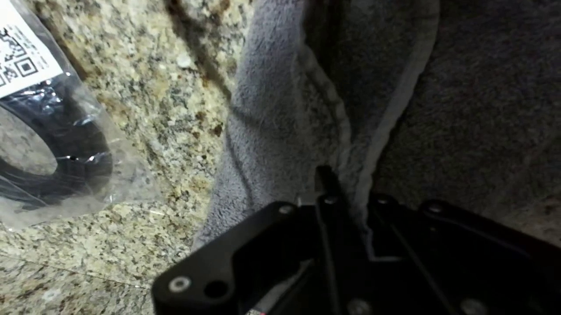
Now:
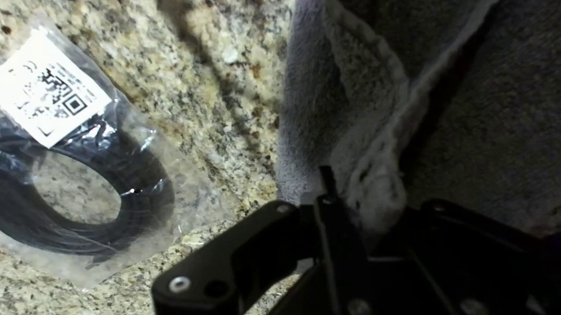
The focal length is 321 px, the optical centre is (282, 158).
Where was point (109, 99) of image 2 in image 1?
[61, 71]
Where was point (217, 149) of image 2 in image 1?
[159, 138]
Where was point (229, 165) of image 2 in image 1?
[167, 154]
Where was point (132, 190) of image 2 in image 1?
[68, 156]
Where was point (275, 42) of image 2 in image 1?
[226, 61]
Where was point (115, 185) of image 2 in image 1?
[52, 148]
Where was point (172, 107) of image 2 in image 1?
[122, 91]
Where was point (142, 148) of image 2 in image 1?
[84, 122]
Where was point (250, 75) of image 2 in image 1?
[199, 82]
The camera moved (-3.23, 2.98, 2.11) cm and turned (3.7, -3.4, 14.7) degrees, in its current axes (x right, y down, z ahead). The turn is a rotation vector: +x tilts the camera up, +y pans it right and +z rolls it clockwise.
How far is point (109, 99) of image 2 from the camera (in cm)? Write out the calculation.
Match in image 1: (61, 71)
Lens distortion: small
Without the rotation = (61, 71) rotated by (-3.7, 3.4, -14.7) degrees = (78, 149)
Shift in y = 149 − 99 = 50 px
Pixels from centre = 149 − 158 = -9 px
Depth = (focal length × move down − pixels from centre × move ahead) / shift = (321 × 2.98 − (-9) × 2.11) / 50 = (956.58 − (-18.99)) / 50 = 975.57 / 50 = 19.5 cm
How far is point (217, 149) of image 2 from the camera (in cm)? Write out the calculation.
Match in image 1: (159, 138)
Lens distortion: small
Without the rotation = (159, 138) rotated by (-3.7, 3.4, -14.7) degrees = (182, 188)
Shift in y = 188 − 149 = 39 px
Pixels from centre = 188 − 158 = 30 px
Depth = (focal length × move down − pixels from centre × move ahead) / shift = (321 × 2.98 − 30 × 2.11) / 39 = (956.58 − 63.3) / 39 = 893.28 / 39 = 22.9 cm
